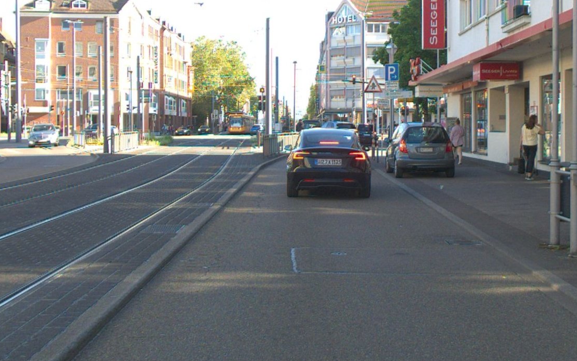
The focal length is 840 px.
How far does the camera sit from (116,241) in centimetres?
1065

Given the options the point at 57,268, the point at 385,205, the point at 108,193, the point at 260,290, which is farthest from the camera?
the point at 108,193

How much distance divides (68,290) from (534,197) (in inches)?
476

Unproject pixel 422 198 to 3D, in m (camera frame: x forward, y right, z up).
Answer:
(18.11, 2.89, -0.38)

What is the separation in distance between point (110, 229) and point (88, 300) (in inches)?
196

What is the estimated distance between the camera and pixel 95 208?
15.0 meters

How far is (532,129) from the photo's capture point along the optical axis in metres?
22.8

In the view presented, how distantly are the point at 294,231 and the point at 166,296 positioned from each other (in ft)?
15.9

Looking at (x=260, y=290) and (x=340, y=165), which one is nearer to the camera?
(x=260, y=290)

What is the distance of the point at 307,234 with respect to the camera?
39.4ft

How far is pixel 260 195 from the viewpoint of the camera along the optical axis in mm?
18700

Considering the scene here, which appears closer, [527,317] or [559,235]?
[527,317]

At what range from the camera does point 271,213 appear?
15.1 m

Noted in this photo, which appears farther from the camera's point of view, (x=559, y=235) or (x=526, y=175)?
(x=526, y=175)

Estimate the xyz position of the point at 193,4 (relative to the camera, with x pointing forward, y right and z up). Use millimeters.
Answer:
(30554, -3476, 6101)

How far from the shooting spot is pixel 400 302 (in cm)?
746

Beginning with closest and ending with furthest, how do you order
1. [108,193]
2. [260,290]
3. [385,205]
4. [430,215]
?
[260,290] → [430,215] → [385,205] → [108,193]

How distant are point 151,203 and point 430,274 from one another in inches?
323

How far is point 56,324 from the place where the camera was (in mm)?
6256

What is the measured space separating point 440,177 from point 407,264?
1551 cm

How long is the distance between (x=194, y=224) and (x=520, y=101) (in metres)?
17.8

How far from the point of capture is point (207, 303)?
288 inches

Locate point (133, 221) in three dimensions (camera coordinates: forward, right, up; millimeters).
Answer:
(12933, -2342, -594)
